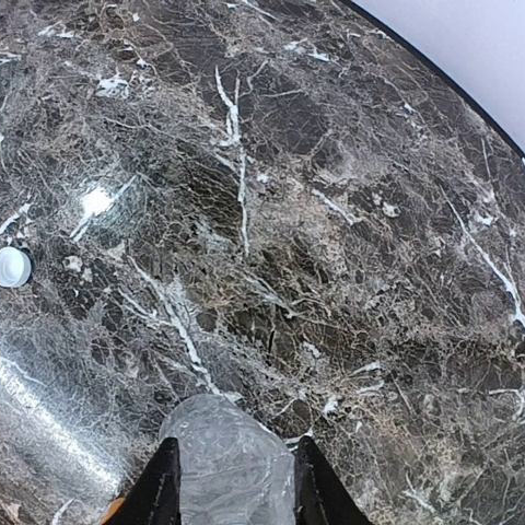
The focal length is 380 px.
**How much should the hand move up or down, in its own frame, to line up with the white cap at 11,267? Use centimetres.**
2.5cm down.

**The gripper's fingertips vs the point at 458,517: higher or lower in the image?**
Higher.

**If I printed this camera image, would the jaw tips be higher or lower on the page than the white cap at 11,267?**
Lower.

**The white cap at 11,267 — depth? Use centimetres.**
Approximately 25.3cm.

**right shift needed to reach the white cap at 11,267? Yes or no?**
No.

